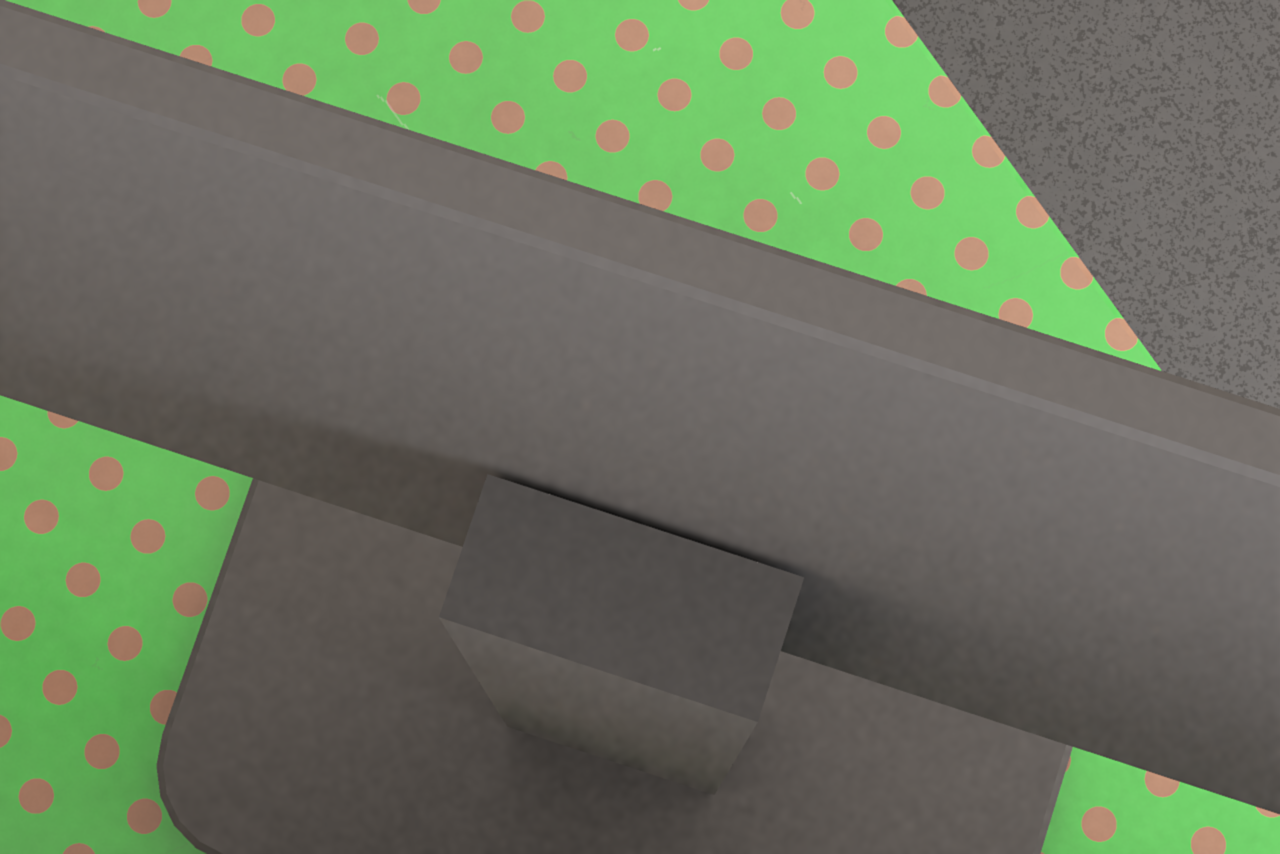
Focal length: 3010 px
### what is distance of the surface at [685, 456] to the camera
around 42.3 cm

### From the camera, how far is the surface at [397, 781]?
around 75.8 cm

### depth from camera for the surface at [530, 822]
around 75.6 cm

